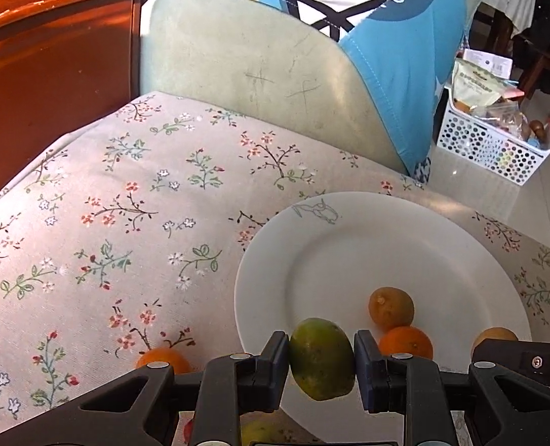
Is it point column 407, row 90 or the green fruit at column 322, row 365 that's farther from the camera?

point column 407, row 90

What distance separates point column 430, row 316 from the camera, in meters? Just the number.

0.234

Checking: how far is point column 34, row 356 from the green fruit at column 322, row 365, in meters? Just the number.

0.174

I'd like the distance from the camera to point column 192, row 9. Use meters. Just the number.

0.341

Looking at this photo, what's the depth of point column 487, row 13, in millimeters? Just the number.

2377

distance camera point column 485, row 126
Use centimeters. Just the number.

102.8

